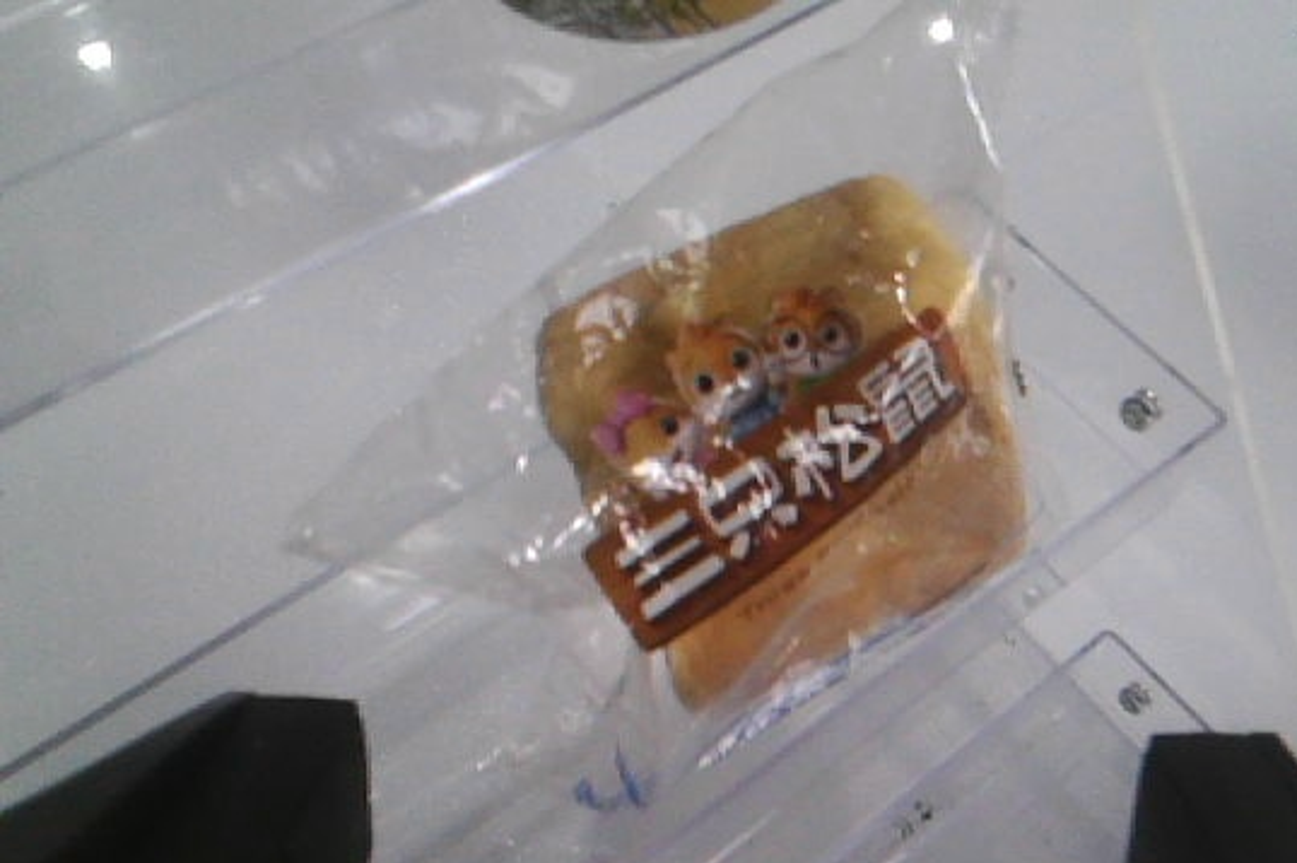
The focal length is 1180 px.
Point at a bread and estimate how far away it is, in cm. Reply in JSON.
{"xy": [683, 372], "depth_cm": 17.0}
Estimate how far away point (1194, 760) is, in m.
0.100
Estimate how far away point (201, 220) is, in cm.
42.0
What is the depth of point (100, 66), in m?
0.458
